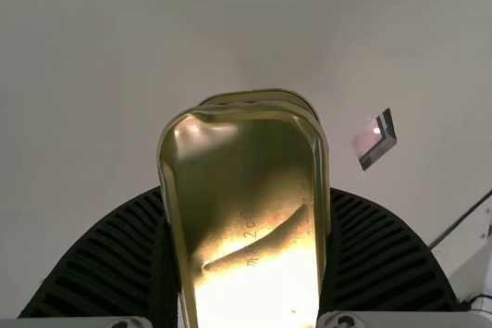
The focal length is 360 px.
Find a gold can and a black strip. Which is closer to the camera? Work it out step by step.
Gold can: pixel (241, 157), depth ≈ 10.0 cm
Black strip: pixel (436, 241), depth ≈ 70.2 cm
Comparison: 10.0 < 70.2
Closer: gold can
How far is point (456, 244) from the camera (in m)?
0.79
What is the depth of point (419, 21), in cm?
31.4
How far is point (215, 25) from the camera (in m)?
0.22
